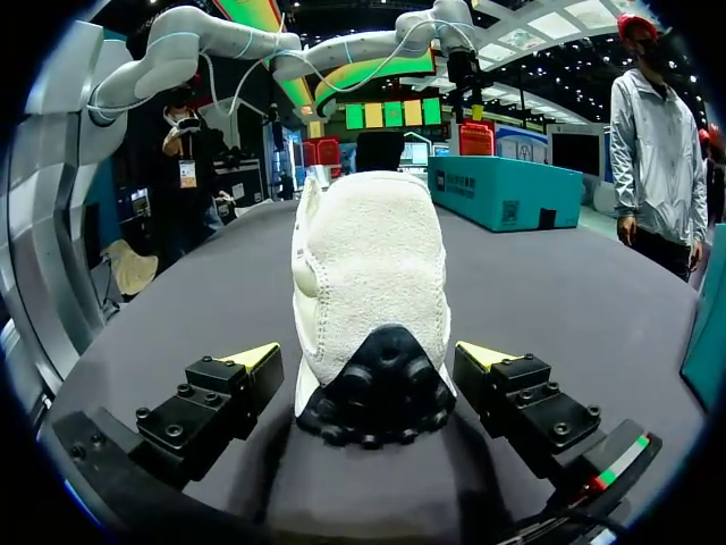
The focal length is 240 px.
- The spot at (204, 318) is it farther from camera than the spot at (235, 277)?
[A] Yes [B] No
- B
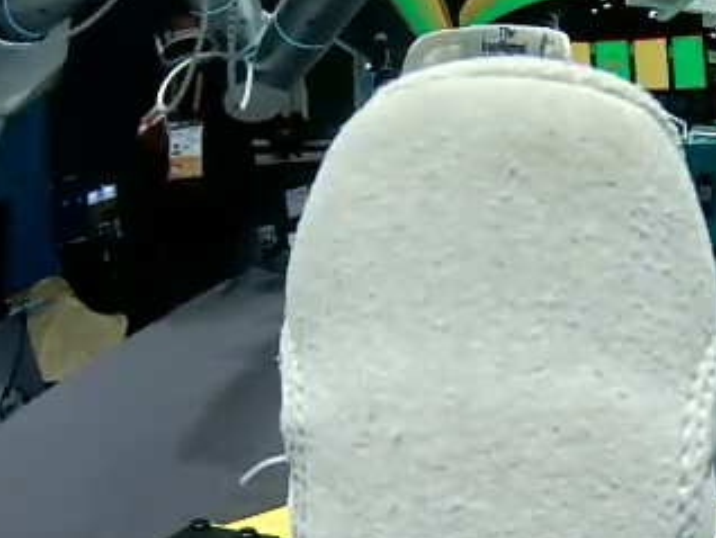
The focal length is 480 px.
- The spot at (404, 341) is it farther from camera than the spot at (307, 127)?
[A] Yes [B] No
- B
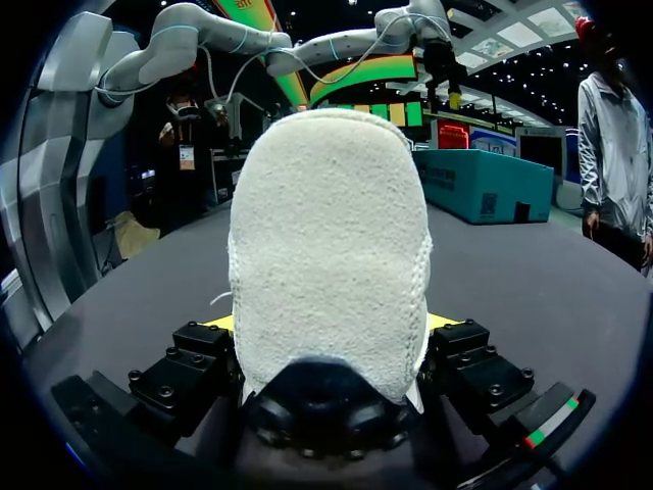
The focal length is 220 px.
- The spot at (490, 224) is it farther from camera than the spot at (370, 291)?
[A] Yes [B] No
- A
